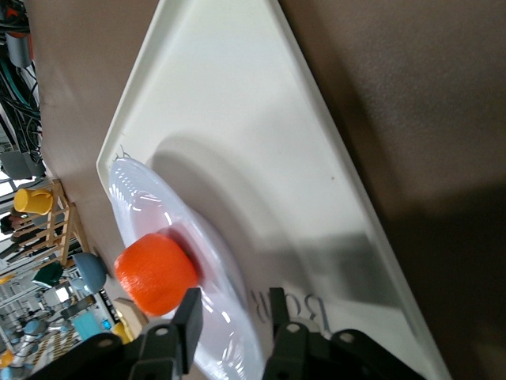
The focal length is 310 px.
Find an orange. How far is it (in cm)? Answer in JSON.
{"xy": [155, 272], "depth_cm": 21.9}
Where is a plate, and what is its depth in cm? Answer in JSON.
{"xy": [146, 206], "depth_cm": 24.5}
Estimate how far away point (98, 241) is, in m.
0.79
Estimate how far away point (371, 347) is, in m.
0.10
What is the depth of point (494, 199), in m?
0.09
